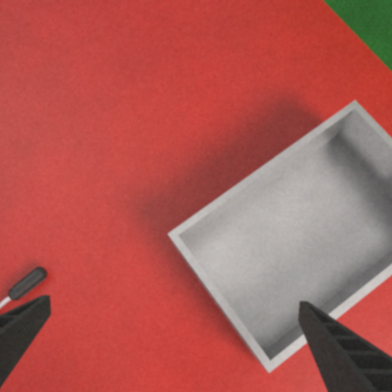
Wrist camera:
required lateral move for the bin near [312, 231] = right
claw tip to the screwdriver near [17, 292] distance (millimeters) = 347
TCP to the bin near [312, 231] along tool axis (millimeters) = 301
